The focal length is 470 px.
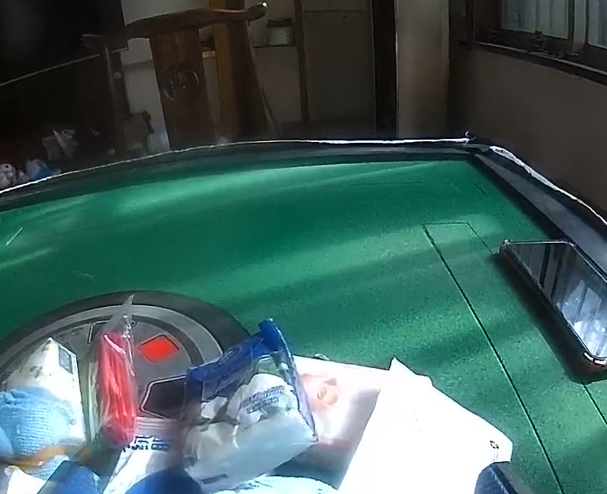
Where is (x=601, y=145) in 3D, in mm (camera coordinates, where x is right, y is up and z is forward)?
(837, 328, 1122)

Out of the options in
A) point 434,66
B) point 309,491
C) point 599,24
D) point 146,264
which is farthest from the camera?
point 434,66

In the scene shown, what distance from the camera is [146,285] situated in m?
0.355

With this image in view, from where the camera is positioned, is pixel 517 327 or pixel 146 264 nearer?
pixel 517 327

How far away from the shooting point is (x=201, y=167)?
0.601m

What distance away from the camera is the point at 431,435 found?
0.596 ft

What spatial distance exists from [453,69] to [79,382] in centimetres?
204.4

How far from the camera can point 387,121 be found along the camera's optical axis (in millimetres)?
1989

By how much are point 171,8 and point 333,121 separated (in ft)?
3.197

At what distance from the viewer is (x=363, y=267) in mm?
361

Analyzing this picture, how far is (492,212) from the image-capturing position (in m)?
0.450

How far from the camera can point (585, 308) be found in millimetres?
285

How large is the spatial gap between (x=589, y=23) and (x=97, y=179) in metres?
1.538

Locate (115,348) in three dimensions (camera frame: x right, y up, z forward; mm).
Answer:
(-98, -50, 226)

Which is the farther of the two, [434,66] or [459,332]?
[434,66]

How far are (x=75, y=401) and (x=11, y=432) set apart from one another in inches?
1.91

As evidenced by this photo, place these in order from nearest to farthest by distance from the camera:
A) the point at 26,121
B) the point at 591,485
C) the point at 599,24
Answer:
1. the point at 591,485
2. the point at 599,24
3. the point at 26,121

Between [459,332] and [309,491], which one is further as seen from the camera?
[459,332]

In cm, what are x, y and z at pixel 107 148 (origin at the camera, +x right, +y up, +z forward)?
(-97.5, 53.2, 220.4)

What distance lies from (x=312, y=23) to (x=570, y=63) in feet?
3.894

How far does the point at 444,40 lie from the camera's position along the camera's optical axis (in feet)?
6.015

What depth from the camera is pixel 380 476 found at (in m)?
0.156

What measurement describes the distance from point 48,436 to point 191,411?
6.2cm
